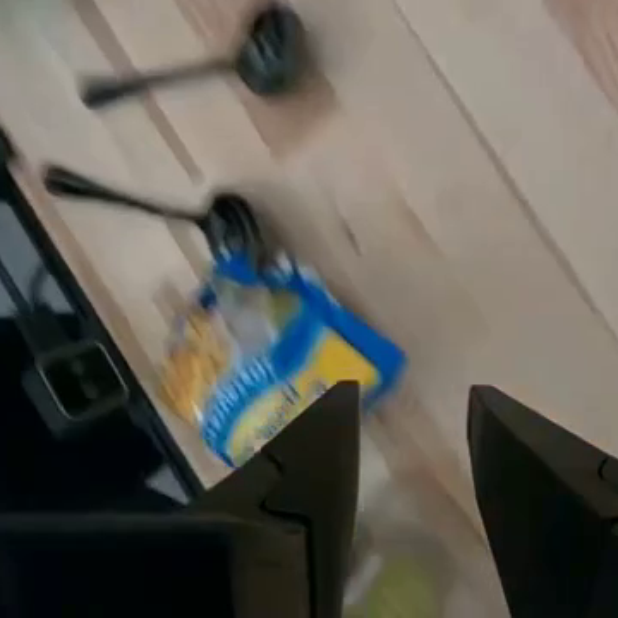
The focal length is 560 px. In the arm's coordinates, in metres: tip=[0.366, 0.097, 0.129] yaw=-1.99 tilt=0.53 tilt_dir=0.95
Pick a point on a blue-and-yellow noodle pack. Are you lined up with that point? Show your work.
Blue-and-yellow noodle pack: pixel (266, 344)
Where the gripper would land: (560, 281)
Offset right in the image ≈ -0.115 m
Offset up in the image ≈ -0.033 m
Image right, in the arm's axes = (cos(yaw), sin(yaw)) = (cos(-1.99), sin(-1.99)) = (-0.407, -0.913)
Image up, in the arm's axes = (-sin(yaw), cos(yaw)) = (0.913, -0.407)
Move = offset right * image right + offset up * image up = -0.115 * (-0.407, -0.913) + (-0.033) * (0.913, -0.407) = (0.017, 0.118) m
Target = tip + move = (0.366, 0.097) + (0.017, 0.118) = (0.383, 0.215) m
Length of the move = sqrt(0.017^2 + 0.118^2) = 0.119 m
Lined up (within 0.02 m)? 0.119 >= 0.02, so no
